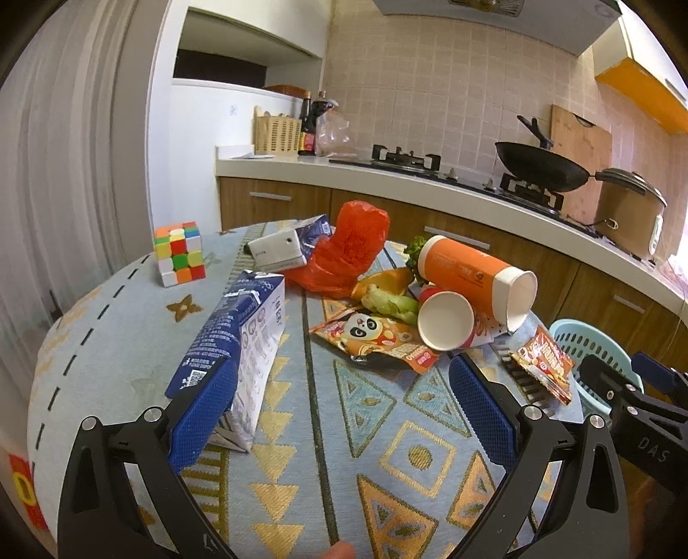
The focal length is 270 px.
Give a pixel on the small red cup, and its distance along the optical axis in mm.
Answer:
[447,320], 210 mm

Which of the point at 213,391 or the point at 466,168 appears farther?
the point at 466,168

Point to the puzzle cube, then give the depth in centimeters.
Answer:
(178, 254), 24.9 centimeters

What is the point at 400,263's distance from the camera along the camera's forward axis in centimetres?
37.8

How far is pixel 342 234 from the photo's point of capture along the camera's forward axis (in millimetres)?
264

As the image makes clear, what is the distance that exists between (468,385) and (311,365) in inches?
5.52

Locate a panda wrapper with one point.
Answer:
(374, 339)

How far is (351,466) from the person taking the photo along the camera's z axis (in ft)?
0.445

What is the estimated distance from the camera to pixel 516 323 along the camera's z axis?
0.217 metres

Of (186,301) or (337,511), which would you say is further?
(186,301)

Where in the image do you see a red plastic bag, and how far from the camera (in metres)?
[353, 249], 0.268 metres

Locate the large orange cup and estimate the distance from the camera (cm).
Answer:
[473, 275], 20.2 cm

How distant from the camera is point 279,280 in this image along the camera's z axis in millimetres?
204

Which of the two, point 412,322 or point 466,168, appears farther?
point 466,168

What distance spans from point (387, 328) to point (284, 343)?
0.098m

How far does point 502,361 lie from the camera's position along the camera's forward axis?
22.7 centimetres

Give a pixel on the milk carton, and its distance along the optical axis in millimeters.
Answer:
(249, 336), 171 millimeters

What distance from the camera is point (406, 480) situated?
0.128 meters

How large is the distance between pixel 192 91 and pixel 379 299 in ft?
2.398

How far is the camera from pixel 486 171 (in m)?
0.864

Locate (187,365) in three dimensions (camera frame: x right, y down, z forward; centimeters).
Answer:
(-8.2, 4.2, 11.6)

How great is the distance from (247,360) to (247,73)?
1.380m

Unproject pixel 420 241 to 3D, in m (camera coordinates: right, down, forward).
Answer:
(0.083, -0.048, 0.274)
